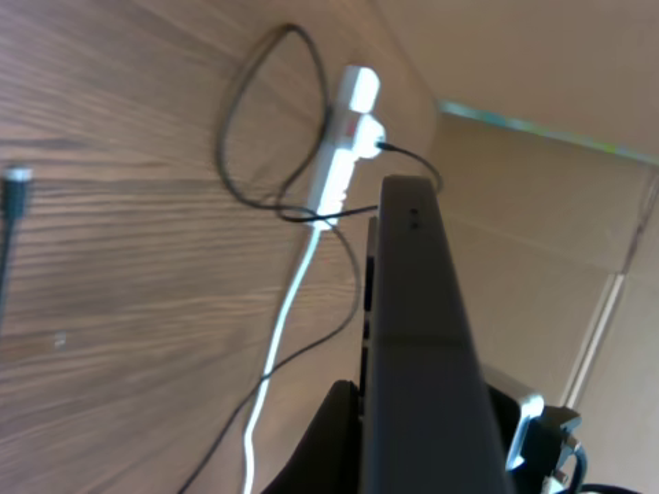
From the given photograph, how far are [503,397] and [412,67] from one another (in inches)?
24.94

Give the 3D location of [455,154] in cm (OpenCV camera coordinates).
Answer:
(27.1, -20.0, 94.0)

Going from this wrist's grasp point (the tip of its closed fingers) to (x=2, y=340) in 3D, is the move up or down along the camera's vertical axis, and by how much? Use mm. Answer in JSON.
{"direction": "down", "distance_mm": 24}

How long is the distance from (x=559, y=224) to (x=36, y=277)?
2.773 ft

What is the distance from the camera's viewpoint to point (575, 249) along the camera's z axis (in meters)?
0.833

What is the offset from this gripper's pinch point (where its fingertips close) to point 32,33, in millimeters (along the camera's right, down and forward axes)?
(-167, -148, 160)

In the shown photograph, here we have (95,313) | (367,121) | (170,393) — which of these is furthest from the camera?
(367,121)

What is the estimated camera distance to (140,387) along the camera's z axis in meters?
0.419

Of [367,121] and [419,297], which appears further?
[367,121]

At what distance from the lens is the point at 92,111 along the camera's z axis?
0.973 ft

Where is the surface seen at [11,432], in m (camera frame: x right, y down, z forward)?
(-0.214, 0.126, 0.323)

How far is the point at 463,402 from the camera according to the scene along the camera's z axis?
0.064 metres

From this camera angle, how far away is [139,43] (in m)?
0.308

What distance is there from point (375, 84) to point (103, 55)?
1.158 ft

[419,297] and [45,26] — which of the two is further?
[45,26]

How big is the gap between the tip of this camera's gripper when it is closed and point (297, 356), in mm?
617

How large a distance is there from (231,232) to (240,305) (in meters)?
0.099

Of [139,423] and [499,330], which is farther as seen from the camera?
[499,330]

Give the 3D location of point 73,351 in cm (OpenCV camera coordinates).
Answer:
(-18.6, 7.7, 34.4)

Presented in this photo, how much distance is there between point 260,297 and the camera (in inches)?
21.49

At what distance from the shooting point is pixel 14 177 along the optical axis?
0.886 feet

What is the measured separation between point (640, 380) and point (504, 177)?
0.471 m

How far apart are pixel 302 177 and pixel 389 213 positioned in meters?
0.434

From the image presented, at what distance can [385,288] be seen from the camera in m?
0.087

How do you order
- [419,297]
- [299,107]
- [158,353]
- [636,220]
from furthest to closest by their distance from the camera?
1. [636,220]
2. [299,107]
3. [158,353]
4. [419,297]

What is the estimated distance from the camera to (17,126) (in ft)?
0.865

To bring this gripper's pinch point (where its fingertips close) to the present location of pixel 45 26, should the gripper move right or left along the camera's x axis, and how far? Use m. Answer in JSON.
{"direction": "left", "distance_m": 0.163}
